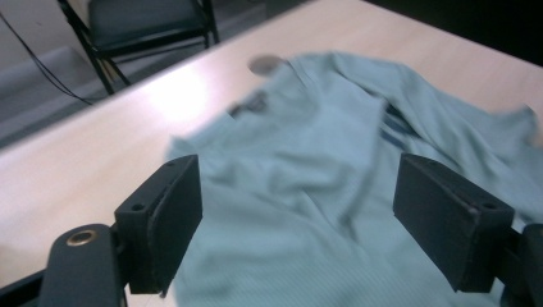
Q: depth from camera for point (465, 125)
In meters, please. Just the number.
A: 0.293
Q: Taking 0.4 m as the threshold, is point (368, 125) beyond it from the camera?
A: Nope
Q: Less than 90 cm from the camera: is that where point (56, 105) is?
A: Nope
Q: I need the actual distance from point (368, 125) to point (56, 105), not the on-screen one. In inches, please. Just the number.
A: 58.3
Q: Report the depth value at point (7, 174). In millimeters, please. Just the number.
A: 276
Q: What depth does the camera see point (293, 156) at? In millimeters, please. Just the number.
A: 278
